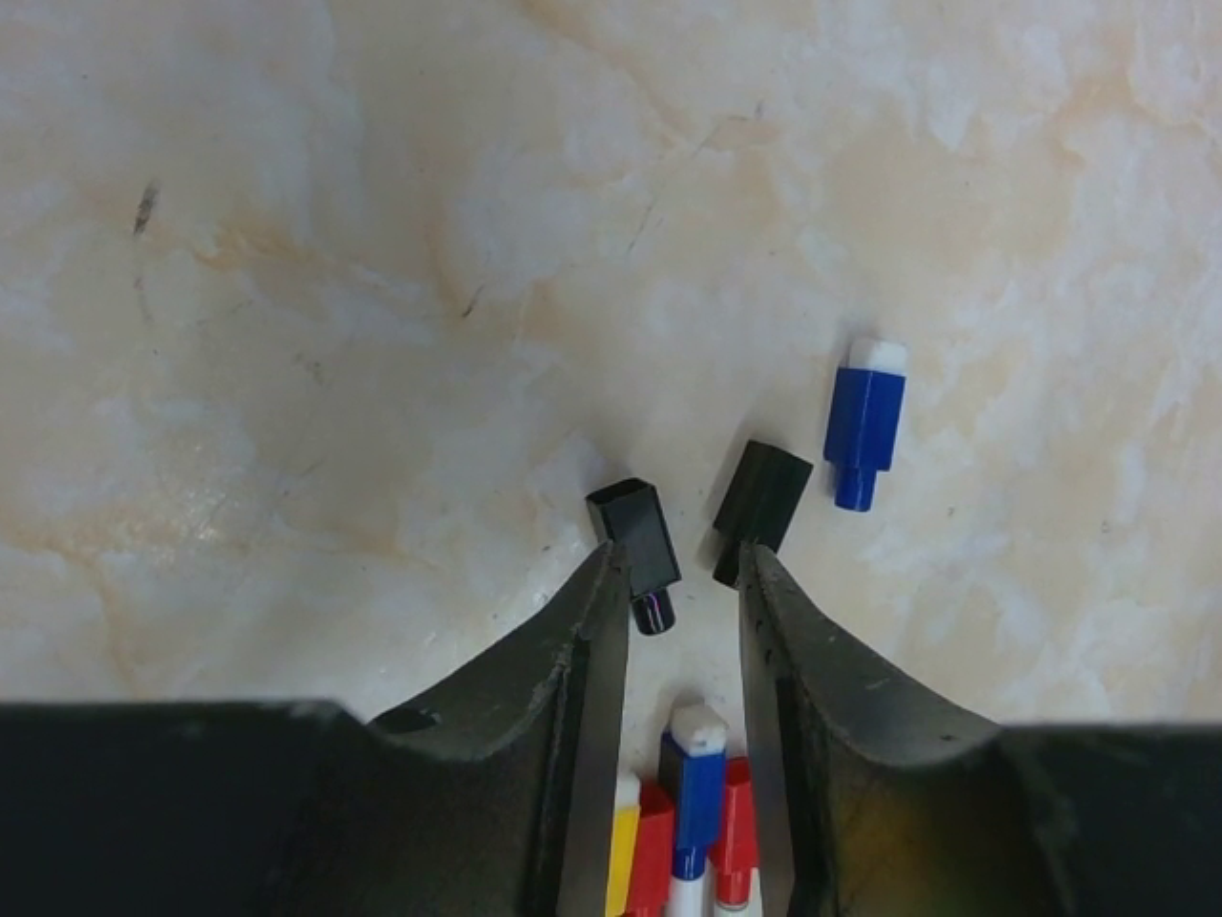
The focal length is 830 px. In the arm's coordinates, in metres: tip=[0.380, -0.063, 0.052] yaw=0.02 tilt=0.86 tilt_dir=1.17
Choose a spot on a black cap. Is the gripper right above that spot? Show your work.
Black cap: pixel (625, 511)
Where the gripper would land: (629, 540)
Gap right in the image ≈ -0.001 m
Gap up in the image ≈ 0.006 m
Image right, in the arm's axes = (cos(yaw), sin(yaw)) = (cos(0.02), sin(0.02)) = (1.000, 0.020)
Image up, in the arm's axes = (-sin(yaw), cos(yaw)) = (-0.020, 1.000)
Move = gap right * image right + gap up * image up = -0.001 * (1.000, 0.020) + 0.006 * (-0.020, 1.000) = (-0.001, 0.006) m
New position = tip + move = (0.380, -0.063) + (-0.001, 0.006) = (0.379, -0.057) m
Length of the move = sqrt((-0.001)^2 + 0.006^2) = 0.006 m
Lined up (within 0.02 m)? 0.006 < 0.02, so yes
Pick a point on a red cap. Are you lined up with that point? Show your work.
Red cap: pixel (732, 854)
Where the gripper would land: (629, 540)
Gap right in the image ≈ 0.027 m
Gap up in the image ≈ -0.079 m
Image right, in the arm's axes = (cos(yaw), sin(yaw)) = (cos(0.02), sin(0.02)) = (1.000, 0.020)
Image up, in the arm's axes = (-sin(yaw), cos(yaw)) = (-0.020, 1.000)
Move = gap right * image right + gap up * image up = 0.027 * (1.000, 0.020) + (-0.079) * (-0.020, 1.000) = (0.029, -0.078) m
New position = tip + move = (0.380, -0.063) + (0.029, -0.078) = (0.409, -0.141) m
Length of the move = sqrt(0.029^2 + (-0.078)^2) = 0.083 m
Lined up (within 0.02 m)? 0.083 >= 0.02, so no
